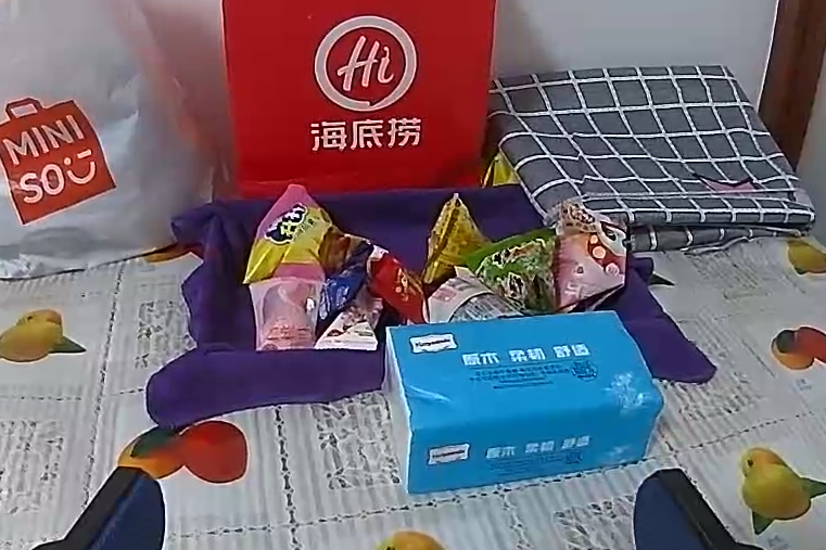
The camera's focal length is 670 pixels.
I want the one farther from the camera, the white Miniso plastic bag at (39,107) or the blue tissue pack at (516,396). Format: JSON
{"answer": "white Miniso plastic bag"}
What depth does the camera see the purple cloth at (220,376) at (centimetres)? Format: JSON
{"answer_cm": 41.0}
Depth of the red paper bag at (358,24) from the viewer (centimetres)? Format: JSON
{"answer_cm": 50.6}
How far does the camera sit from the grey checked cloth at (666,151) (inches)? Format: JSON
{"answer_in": 25.9}
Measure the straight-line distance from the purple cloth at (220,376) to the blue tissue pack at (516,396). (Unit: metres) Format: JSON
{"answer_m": 0.184}
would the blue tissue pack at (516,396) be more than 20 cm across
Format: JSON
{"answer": false}
